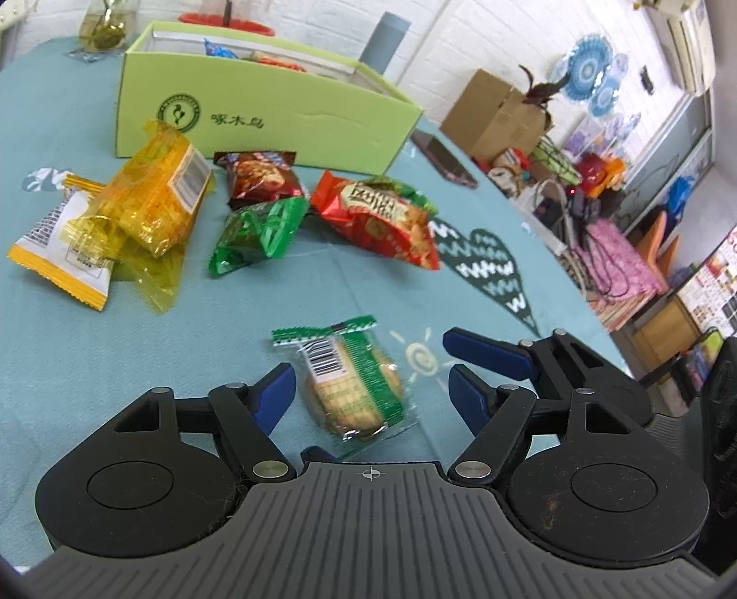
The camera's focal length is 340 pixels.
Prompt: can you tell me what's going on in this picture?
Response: a black gripper is reaching toward a small packet with a green stripe, with more wrapped snacks and a light green box behind it.

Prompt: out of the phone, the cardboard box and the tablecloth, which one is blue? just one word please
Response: tablecloth

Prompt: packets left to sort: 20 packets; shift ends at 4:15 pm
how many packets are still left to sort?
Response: there are 20 packets left to sort.

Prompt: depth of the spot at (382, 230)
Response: around 24.2 cm

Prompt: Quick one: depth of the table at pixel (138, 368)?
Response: around 13.2 cm

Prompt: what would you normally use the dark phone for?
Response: it's normally used for making calls and sending messages.

